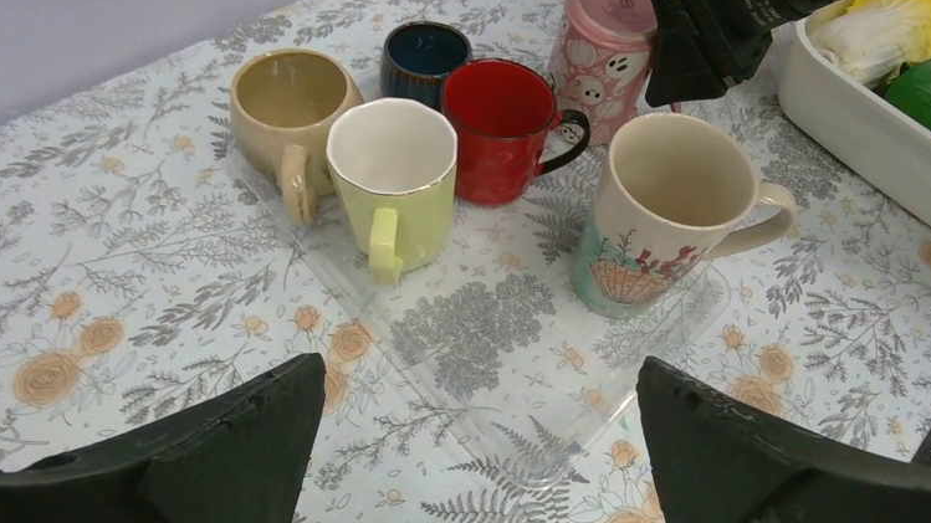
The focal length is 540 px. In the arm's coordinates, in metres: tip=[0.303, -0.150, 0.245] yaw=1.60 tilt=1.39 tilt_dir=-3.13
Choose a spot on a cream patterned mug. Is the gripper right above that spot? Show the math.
Cream patterned mug: at (681, 188)
Where the gripper would land: (448, 501)
Error right in the image ≈ 0.149 m
Error up in the image ≈ 0.190 m
Image right, in the arm's axes = (cos(yaw), sin(yaw)) = (cos(1.60), sin(1.60)) = (-0.029, 1.000)
Image up, in the arm's axes = (-sin(yaw), cos(yaw)) = (-1.000, -0.029)
Move = error right × image right + error up × image up = 0.149 × (-0.029, 1.000) + 0.190 × (-1.000, -0.029) = (-0.194, 0.143) m
New position = tip + move = (0.303, -0.150) + (-0.194, 0.143) = (0.109, -0.007) m
Length of the move = √((-0.194)² + 0.143²) = 0.241 m
Lined up (within 0.02 m)? 0.241 ≥ 0.02, so no
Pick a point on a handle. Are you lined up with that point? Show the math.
Handle: at (384, 262)
Where the gripper would land: (448, 501)
Error right in the image ≈ -0.047 m
Error up in the image ≈ 0.120 m
Image right, in the arm's axes = (cos(yaw), sin(yaw)) = (cos(1.60), sin(1.60)) = (-0.029, 1.000)
Image up, in the arm's axes = (-sin(yaw), cos(yaw)) = (-1.000, -0.029)
Move = error right × image right + error up × image up = -0.047 × (-0.029, 1.000) + 0.120 × (-1.000, -0.029) = (-0.119, -0.050) m
New position = tip + move = (0.303, -0.150) + (-0.119, -0.050) = (0.184, -0.200) m
Length of the move = √((-0.119)² + (-0.050)²) = 0.129 m
Lined up (within 0.02 m)? 0.129 ≥ 0.02, so no
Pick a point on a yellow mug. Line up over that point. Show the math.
Yellow mug: at (392, 138)
Where the gripper would land: (448, 501)
Error right in the image ≈ -0.051 m
Error up in the image ≈ 0.220 m
Image right, in the arm's axes = (cos(yaw), sin(yaw)) = (cos(1.60), sin(1.60)) = (-0.029, 1.000)
Image up, in the arm's axes = (-sin(yaw), cos(yaw)) = (-1.000, -0.029)
Move = error right × image right + error up × image up = -0.051 × (-0.029, 1.000) + 0.220 × (-1.000, -0.029) = (-0.219, -0.057) m
New position = tip + move = (0.303, -0.150) + (-0.219, -0.057) = (0.084, -0.207) m
Length of the move = √((-0.219)² + (-0.057)²) = 0.226 m
Lined up before the move (within 0.02 m)? 0.226 ≥ 0.02, so no
